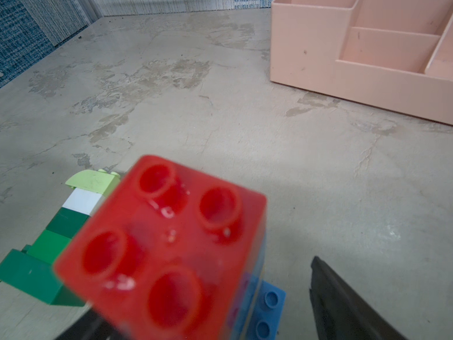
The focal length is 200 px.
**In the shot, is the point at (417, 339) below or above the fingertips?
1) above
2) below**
2) below

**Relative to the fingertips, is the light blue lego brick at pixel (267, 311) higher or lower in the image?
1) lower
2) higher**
1) lower

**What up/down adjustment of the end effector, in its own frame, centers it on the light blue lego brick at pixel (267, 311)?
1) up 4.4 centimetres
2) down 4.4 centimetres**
2) down 4.4 centimetres

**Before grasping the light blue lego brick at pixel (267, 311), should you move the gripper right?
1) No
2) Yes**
2) Yes

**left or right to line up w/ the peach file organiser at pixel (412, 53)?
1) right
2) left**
1) right

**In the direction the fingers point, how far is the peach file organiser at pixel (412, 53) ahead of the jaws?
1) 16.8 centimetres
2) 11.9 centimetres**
1) 16.8 centimetres

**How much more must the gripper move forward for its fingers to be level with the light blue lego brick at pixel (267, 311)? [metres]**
0.009 metres.

